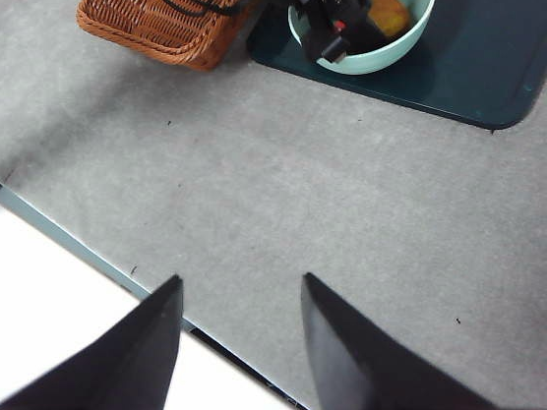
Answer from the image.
The brown fruit at <391, 16> is the target. How far do I shift sideways and vertically to align?
right 12.6 centimeters; up 6.7 centimeters
What offset, measured in the gripper's frame, separates the fingertips from the tray at <473, 71>?
right 19.4 centimeters; up 2.4 centimeters; forward 27.5 centimeters
Along the gripper's pointing direction, how far is the fingertip plane from the brown fruit at <391, 16>?
around 29.4 centimeters
